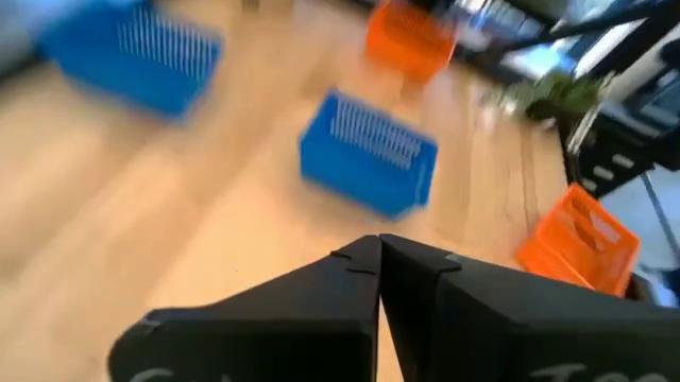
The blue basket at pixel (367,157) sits 34 centimeters from the gripper's fingertips.
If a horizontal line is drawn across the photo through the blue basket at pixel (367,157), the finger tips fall below it.
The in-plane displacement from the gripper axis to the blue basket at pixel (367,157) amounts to 2 centimeters right and 5 centimeters down.
